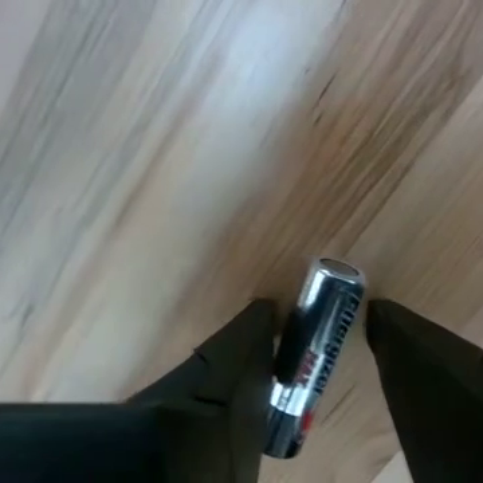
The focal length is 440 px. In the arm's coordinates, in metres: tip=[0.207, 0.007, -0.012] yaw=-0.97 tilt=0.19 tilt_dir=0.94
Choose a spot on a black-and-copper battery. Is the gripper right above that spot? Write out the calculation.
Black-and-copper battery: at (334, 286)
Going straight down, the gripper lands at: (320, 321)
Gap right in the picture ≈ 0.002 m
Gap up in the picture ≈ 0.014 m
Picture right, in the arm's axes = (cos(yaw), sin(yaw)) = (cos(-0.97), sin(-0.97)) = (0.565, -0.825)
Picture up, in the arm's axes = (-sin(yaw), cos(yaw)) = (0.825, 0.565)
Move = gap right * picture right + gap up * picture up = 0.002 * (0.565, -0.825) + 0.014 * (0.825, 0.565) = (0.013, 0.006) m
Target = tip + move = (0.207, 0.007) + (0.013, 0.006) = (0.220, 0.013) m
Distance to move = sqrt(0.013^2 + 0.006^2) = 0.014 m
Lined up (within 0.02 m)? 0.014 < 0.02, so yes
